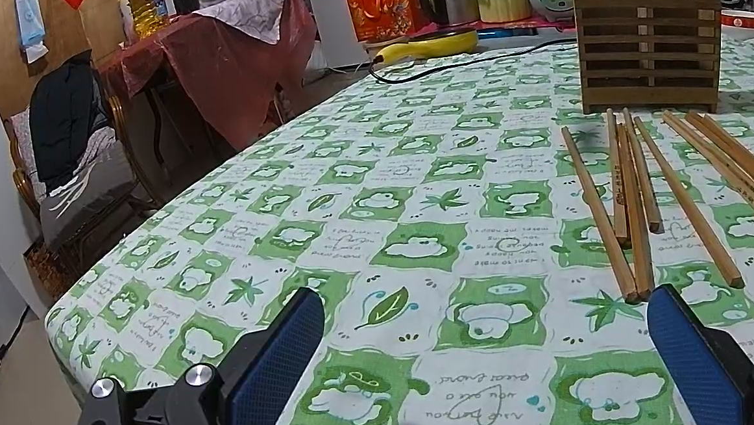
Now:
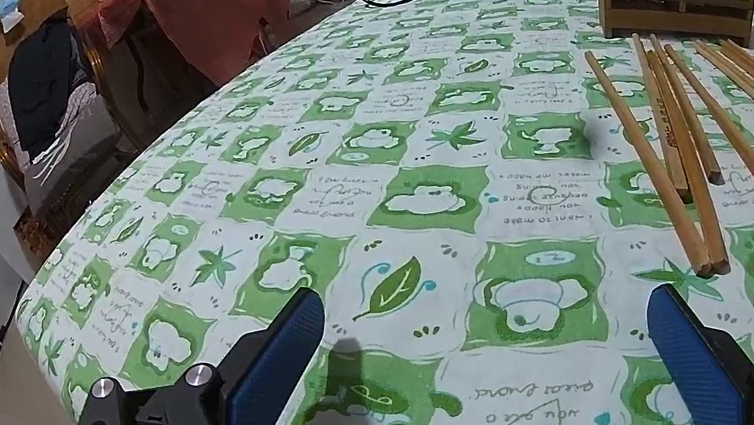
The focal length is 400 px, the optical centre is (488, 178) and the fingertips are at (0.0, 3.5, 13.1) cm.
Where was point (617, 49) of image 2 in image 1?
[591, 123]
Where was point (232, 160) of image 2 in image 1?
[259, 211]
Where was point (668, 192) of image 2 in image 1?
[610, 241]
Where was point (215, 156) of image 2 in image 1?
[243, 207]
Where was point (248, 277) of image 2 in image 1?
[273, 299]
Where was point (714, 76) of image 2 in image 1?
[674, 142]
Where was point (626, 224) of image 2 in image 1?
[571, 265]
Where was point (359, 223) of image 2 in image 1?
[364, 262]
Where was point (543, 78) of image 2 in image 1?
[522, 152]
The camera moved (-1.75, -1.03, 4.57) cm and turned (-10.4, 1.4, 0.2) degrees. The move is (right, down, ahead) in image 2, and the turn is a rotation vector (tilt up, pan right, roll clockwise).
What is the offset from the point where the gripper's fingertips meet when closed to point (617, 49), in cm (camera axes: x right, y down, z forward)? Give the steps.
Match in image 1: (591, 123)
Lens distortion: too large to triangulate
Depth ~ 28.9 cm
Right of the camera ~ 10.0 cm
Down from the camera ~ -10.0 cm
From the fingertips = (right, down, depth) - fingertips = (10.0, -10.0, 28.9) - (0.0, 3.5, 13.1) = (10.0, -13.5, 15.8) cm
Between the fingers? no
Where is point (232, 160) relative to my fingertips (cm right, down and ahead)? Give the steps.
Match in image 1: (259, 211)
Lens distortion: too large to triangulate
Depth ~ 21.5 cm
Right of the camera ~ -16.1 cm
Down from the camera ~ -1.2 cm
From the fingertips = (right, down, depth) - fingertips = (-16.1, -1.2, 21.5) - (0.0, 3.5, 13.1) = (-16.1, -4.7, 8.4) cm
Between the fingers? no
